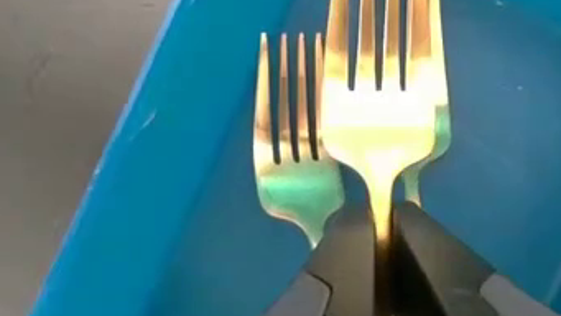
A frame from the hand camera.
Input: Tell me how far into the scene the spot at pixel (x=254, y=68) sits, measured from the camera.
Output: 15.3 cm
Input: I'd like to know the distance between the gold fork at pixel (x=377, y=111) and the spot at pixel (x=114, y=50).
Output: 8.5 cm
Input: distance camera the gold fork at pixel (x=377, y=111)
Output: 11.2 cm
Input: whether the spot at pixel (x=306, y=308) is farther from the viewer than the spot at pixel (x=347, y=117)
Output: no
